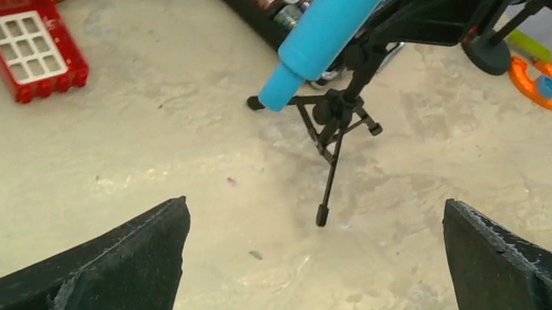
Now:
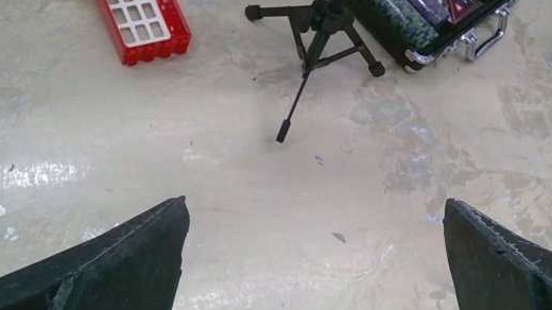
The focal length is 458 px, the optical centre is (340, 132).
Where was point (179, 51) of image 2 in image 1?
[78, 84]
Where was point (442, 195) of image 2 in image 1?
[352, 204]
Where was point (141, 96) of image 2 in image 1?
[39, 134]
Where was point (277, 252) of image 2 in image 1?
[194, 277]
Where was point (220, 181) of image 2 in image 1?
[130, 213]
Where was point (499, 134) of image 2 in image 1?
[404, 139]
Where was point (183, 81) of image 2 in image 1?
[84, 114]
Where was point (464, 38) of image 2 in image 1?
hidden
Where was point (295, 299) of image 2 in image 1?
out of view
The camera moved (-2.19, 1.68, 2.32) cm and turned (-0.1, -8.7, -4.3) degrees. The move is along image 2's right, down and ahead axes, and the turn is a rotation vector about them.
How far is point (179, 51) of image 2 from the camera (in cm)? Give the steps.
In image 1: (78, 84)
Lens distortion: small
Without the rotation = (78, 84) rotated by (0.1, 8.7, 4.3) degrees = (167, 71)
Parallax in y = 71 - 51 = 20 px
Pixels from centre = 71 - 132 = -61 px
Depth = (focal length × move down - pixels from centre × move ahead) / parallax = (458 × 1.68 - (-61) × 2.32) / 20 = (769.44 - (-141.52)) / 20 = 910.96 / 20 = 45.5 cm
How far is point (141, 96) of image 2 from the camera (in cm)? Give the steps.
In image 1: (39, 134)
Lens distortion: small
Without the rotation = (39, 134) rotated by (0.1, 8.7, 4.3) degrees = (131, 115)
Parallax in y = 115 - 96 = 19 px
Pixels from centre = 115 - 132 = -17 px
Depth = (focal length × move down - pixels from centre × move ahead) / parallax = (458 × 1.68 - (-17) × 2.32) / 19 = (769.44 - (-39.44)) / 19 = 808.88 / 19 = 42.6 cm
